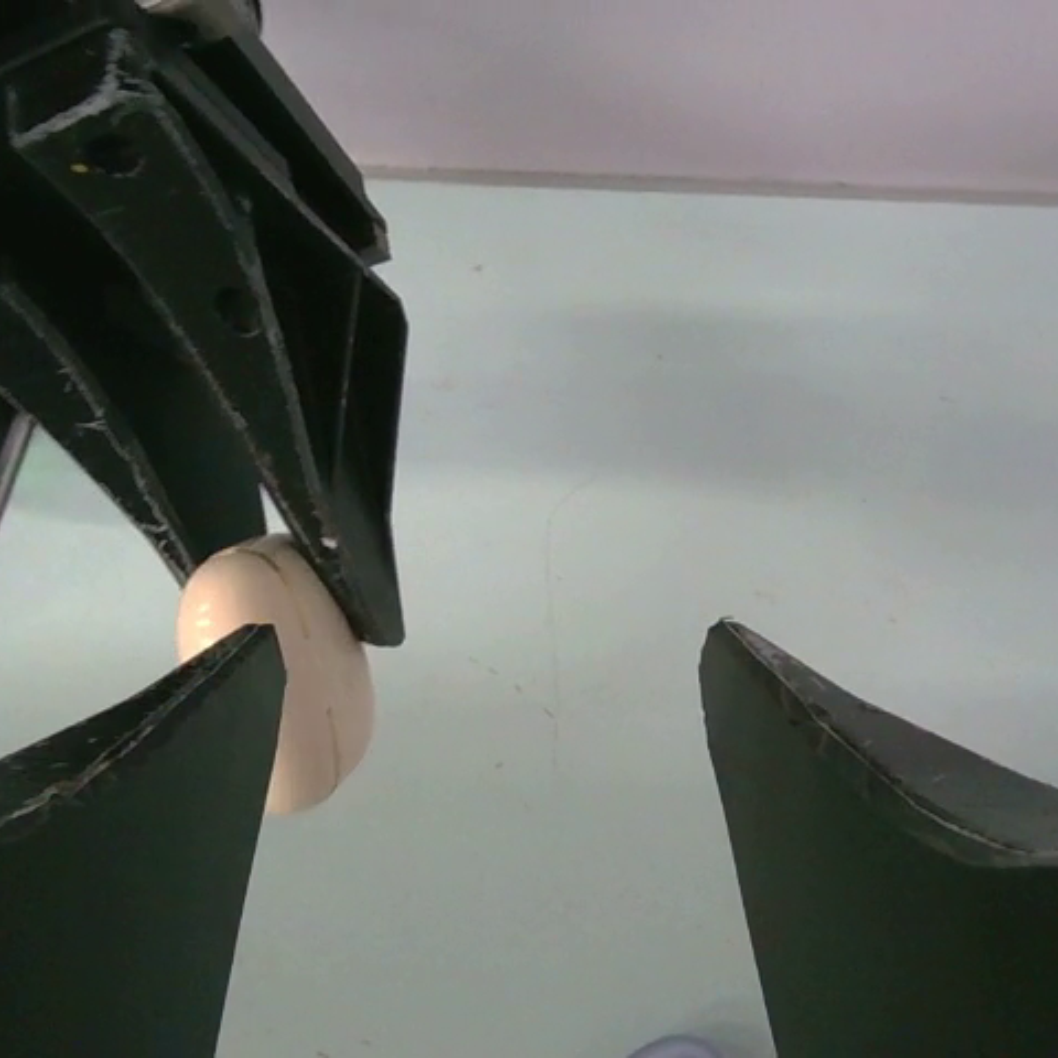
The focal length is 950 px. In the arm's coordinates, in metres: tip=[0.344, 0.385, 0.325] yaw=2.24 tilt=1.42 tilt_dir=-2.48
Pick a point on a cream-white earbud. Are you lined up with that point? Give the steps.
Cream-white earbud: at (256, 585)
Where the gripper would land, going straight down: (477, 932)
Error right in the image ≈ -0.044 m
Error up in the image ≈ 0.021 m
Image right, in the arm's axes = (cos(yaw), sin(yaw)) = (cos(2.24), sin(2.24)) = (-0.620, 0.784)
Image up, in the arm's axes = (-sin(yaw), cos(yaw)) = (-0.784, -0.620)
Move = error right * image right + error up * image up = -0.044 * (-0.620, 0.784) + 0.021 * (-0.784, -0.620) = (0.011, -0.048) m
New position = tip + move = (0.344, 0.385) + (0.011, -0.048) = (0.355, 0.337) m
Distance to move = sqrt(0.011^2 + (-0.048)^2) = 0.049 m
Lined up (within 0.02 m)? 0.049 >= 0.02, so no
